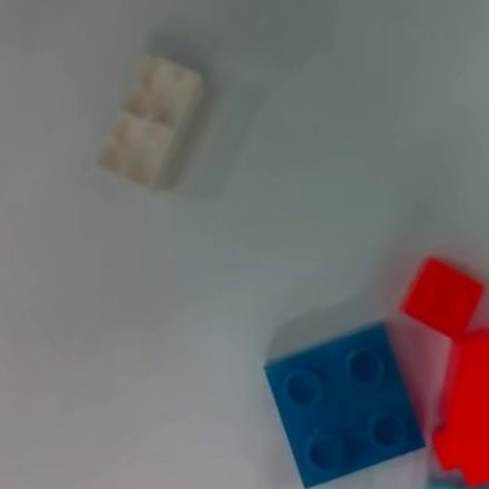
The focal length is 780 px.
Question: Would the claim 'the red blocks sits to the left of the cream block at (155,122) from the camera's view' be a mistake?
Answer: yes

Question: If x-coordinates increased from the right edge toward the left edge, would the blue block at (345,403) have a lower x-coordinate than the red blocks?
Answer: no

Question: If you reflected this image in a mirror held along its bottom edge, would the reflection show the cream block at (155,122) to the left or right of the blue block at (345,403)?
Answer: left

